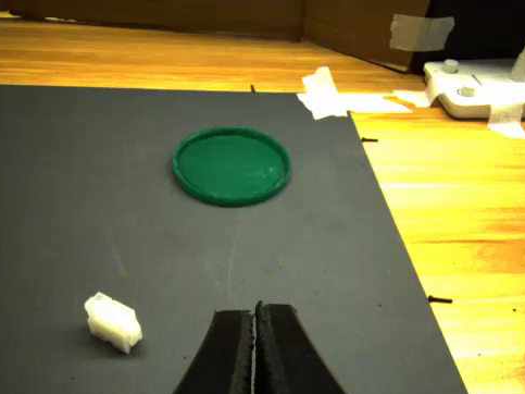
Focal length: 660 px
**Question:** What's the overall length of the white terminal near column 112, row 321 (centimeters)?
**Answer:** 3.3

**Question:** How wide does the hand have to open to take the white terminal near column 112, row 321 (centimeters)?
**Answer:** 2.0

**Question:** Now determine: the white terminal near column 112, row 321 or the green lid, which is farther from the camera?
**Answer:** green lid

